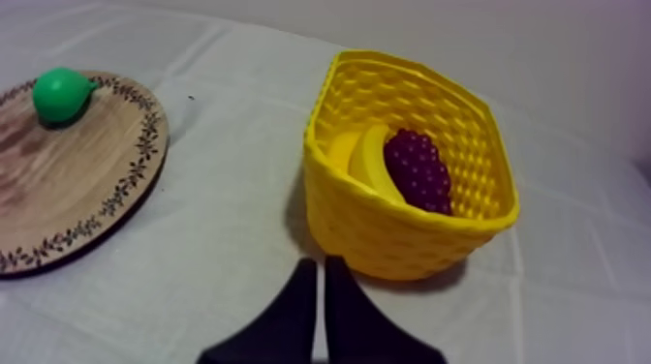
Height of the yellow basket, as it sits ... 11 centimeters
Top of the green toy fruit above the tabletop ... 5 centimeters
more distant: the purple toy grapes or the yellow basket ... the purple toy grapes
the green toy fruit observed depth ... 32 centimeters
